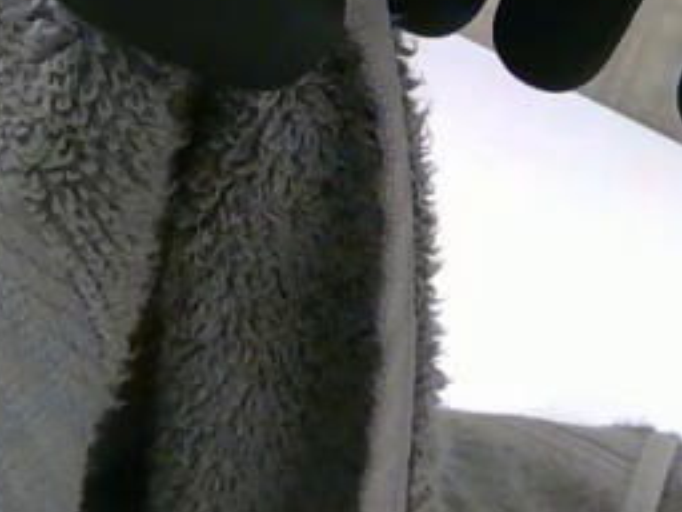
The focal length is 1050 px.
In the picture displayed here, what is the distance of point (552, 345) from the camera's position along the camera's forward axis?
0.429 meters

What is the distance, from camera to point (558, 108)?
0.644m

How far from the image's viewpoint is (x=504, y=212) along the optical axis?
50.7cm

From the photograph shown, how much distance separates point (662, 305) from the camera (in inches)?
18.61

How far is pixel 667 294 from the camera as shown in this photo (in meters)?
0.480

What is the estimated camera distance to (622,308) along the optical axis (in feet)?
1.517

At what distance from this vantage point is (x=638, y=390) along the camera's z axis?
0.418 metres

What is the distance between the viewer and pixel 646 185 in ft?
1.881

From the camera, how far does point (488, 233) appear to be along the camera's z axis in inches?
19.13
